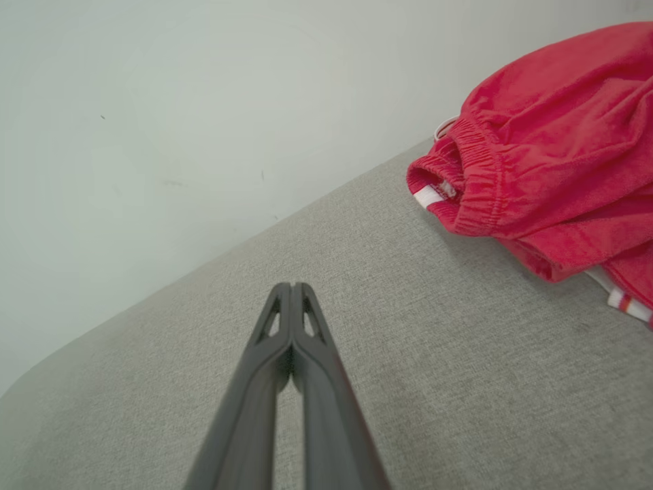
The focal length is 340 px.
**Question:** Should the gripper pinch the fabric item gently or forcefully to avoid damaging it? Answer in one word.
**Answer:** Gently

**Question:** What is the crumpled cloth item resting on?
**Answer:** The crumpled cloth item is resting on a grey, fabric-like surface.

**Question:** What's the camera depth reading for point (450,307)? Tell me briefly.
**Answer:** About 18.8 centimeters.

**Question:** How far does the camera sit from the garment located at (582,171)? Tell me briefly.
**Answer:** About 13.9 centimeters.

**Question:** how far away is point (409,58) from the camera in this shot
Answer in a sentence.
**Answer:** Its depth is about 51.9 centimeters.

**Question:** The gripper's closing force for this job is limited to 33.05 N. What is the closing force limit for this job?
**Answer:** 33.05 N

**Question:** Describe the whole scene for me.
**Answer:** A crumpled red garment with a gathered elastic edge and white trim lies on a grey textured surface, toward the right side of the view. A plain pale wall is behind it. The gripper's two grey fingers point up from the bottom of the view with their tips close together.

